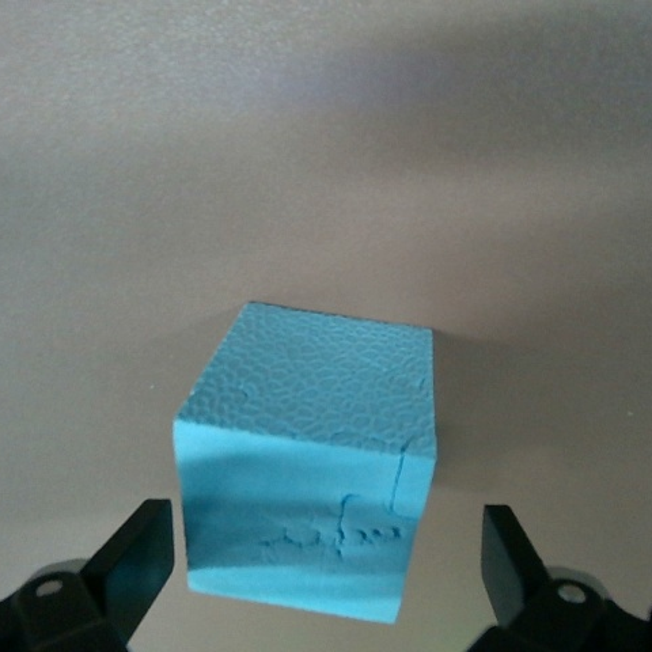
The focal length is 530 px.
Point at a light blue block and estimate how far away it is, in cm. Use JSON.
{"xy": [304, 428], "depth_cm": 12.0}
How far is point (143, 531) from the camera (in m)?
0.13
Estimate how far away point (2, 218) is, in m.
0.16
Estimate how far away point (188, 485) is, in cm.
12.5
